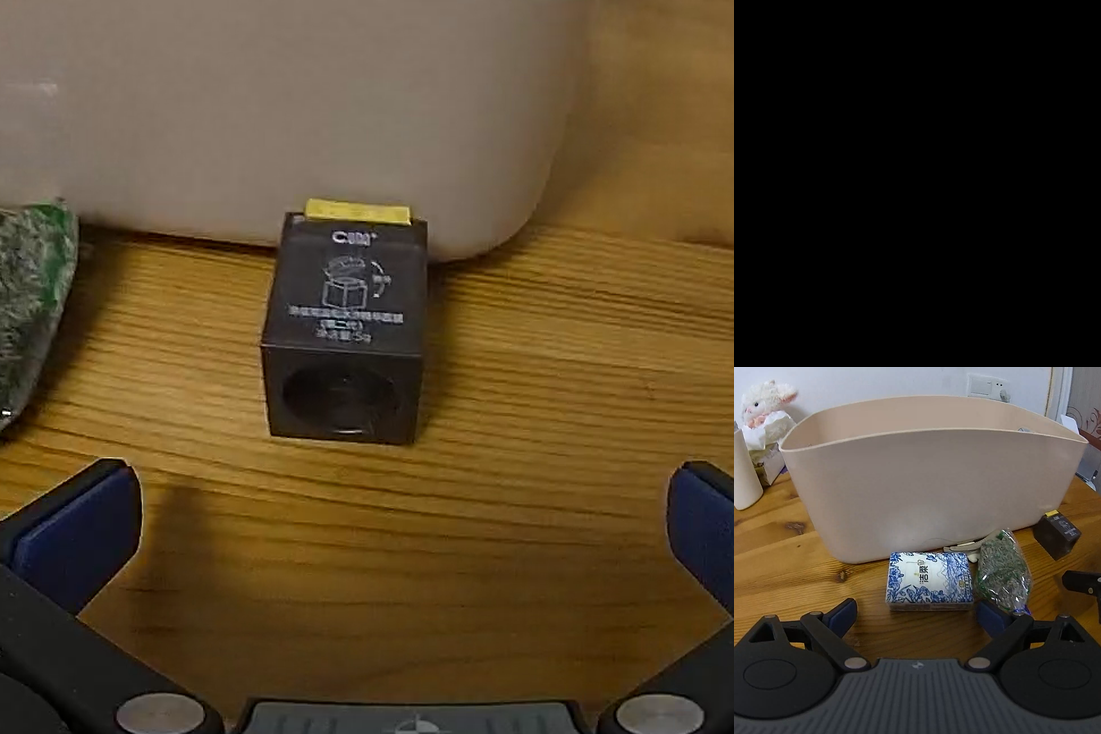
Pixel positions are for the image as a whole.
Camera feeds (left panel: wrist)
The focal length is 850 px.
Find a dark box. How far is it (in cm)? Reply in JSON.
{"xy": [345, 329], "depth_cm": 16.6}
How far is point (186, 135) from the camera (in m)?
0.186
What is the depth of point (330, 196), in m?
0.197
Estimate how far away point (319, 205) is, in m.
0.191
